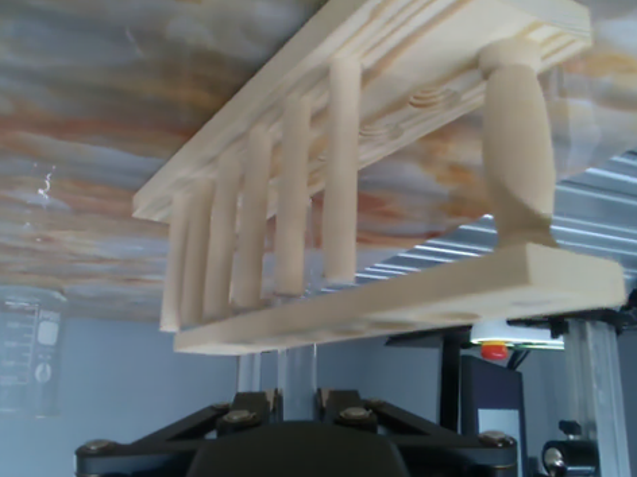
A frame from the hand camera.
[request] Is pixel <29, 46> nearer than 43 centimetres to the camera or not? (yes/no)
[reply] yes
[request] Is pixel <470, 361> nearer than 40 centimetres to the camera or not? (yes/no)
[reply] no
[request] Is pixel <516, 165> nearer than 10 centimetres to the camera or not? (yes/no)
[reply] no
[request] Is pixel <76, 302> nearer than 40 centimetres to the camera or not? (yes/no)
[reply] no
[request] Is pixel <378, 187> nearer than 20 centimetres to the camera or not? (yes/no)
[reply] no
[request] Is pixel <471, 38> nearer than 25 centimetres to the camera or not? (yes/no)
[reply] yes
